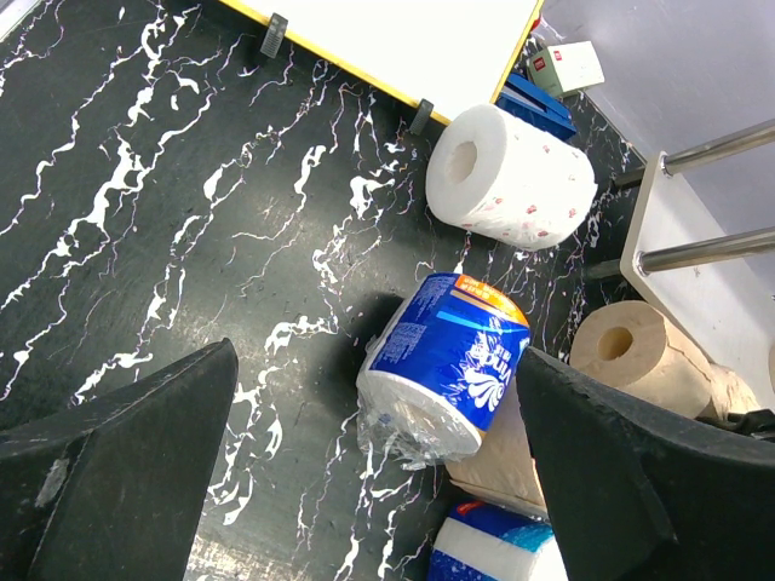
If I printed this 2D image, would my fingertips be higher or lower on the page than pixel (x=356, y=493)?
In the 2D image, the fingertips appear higher than pixel (x=356, y=493).
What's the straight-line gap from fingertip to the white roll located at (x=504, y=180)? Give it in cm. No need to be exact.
It measures 28 centimetres.
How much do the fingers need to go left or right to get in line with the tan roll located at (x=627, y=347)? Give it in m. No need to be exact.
Close to 0.26 metres right.
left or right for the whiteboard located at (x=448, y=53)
Right, judging by the image.
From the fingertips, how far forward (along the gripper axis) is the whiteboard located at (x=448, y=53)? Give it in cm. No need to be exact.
36 centimetres.
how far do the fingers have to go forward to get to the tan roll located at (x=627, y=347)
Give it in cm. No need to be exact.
It's 20 centimetres.
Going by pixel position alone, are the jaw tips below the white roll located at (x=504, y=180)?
Yes.
